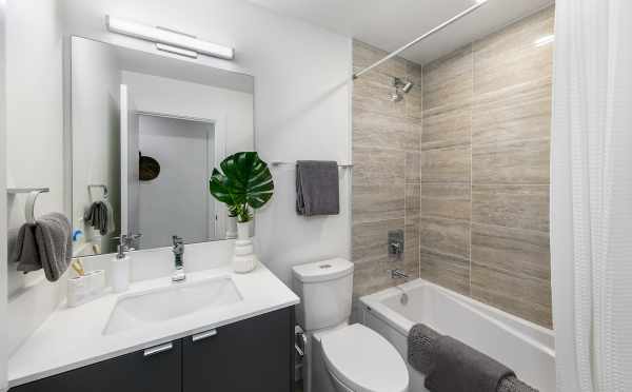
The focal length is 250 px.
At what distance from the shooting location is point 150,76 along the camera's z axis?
4.07ft

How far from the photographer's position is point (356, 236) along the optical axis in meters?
1.91

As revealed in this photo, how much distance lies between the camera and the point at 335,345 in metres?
1.35

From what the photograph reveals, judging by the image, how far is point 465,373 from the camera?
118 centimetres

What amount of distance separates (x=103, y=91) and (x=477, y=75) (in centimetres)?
235

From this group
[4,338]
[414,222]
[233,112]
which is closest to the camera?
[4,338]

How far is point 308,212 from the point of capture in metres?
1.60

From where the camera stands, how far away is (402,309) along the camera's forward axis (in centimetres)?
200

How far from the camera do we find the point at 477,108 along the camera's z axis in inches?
72.1

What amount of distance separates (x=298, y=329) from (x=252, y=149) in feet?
3.76

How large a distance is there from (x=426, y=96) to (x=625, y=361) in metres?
2.02

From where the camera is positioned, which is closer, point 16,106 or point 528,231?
point 16,106

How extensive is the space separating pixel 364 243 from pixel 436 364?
864 mm

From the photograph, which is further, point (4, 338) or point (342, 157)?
point (342, 157)

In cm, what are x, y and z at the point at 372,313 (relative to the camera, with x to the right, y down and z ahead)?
(41, 85, 177)

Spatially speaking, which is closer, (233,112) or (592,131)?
(592,131)

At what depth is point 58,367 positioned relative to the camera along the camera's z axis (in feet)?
2.25

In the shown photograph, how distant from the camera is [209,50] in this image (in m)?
1.33

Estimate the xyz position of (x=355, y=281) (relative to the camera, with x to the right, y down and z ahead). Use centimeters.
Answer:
(31, 67, 191)

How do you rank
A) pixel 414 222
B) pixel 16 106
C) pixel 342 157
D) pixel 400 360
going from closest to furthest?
1. pixel 16 106
2. pixel 400 360
3. pixel 342 157
4. pixel 414 222

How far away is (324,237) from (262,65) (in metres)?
1.21

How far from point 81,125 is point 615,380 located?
2.22 metres

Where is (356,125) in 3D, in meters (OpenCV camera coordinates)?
(0.31, -0.54, 1.89)
